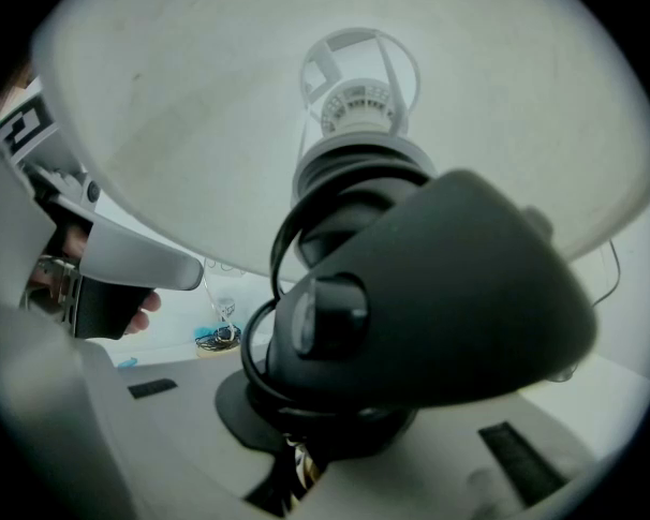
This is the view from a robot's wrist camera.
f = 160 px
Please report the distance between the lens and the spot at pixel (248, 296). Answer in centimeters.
Roughly 67.8 cm.

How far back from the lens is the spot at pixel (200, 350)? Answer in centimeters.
Roughly 37.5 cm.

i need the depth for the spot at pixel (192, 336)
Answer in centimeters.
Roughly 45.6 cm.

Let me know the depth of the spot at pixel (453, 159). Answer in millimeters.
Roughly 363 mm.

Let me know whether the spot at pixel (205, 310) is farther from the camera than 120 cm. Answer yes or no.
No.

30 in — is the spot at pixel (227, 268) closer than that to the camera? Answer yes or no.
Yes.

